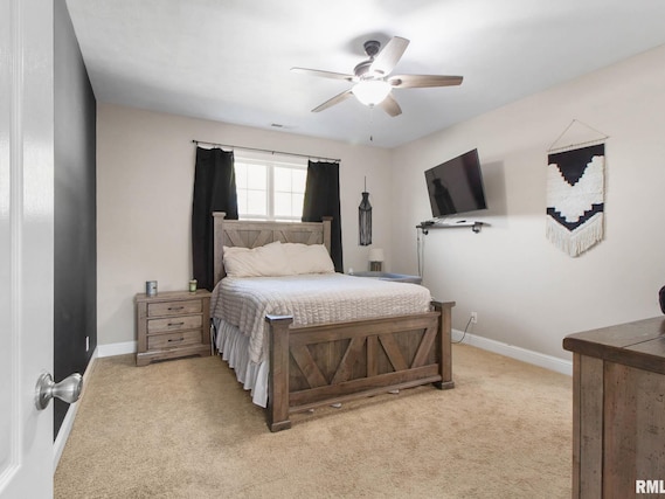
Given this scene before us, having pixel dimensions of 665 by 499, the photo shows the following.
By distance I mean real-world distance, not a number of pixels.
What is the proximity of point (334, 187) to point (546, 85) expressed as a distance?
2622 millimetres

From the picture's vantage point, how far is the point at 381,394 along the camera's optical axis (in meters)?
2.69

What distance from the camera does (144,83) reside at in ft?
10.1

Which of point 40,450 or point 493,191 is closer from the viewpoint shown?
point 40,450

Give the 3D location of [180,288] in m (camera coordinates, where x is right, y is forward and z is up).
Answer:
(-1.80, 3.90, -0.45)

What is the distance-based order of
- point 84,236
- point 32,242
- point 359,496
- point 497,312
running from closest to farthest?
point 32,242
point 359,496
point 84,236
point 497,312

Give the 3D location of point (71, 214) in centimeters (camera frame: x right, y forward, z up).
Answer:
(-179, 223, 24)

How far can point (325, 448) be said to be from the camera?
1.99 metres

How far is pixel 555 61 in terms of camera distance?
285 centimetres

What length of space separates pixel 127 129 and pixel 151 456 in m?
3.28

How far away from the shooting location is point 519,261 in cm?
362

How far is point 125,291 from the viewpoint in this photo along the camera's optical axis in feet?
11.8

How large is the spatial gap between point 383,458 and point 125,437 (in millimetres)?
1579

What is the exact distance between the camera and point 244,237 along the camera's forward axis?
4.20 m

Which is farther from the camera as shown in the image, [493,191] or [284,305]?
[493,191]

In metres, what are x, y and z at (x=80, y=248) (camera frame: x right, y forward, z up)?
(-1.93, 2.49, 0.01)

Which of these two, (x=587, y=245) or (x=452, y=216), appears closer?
(x=587, y=245)

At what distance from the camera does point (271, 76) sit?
9.86 ft

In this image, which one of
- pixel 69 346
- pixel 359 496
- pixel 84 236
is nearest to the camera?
pixel 359 496

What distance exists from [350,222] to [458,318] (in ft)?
6.56

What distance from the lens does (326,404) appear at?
2358 mm

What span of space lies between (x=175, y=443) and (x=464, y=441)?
1.75 meters

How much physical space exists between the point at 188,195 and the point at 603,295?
14.0ft
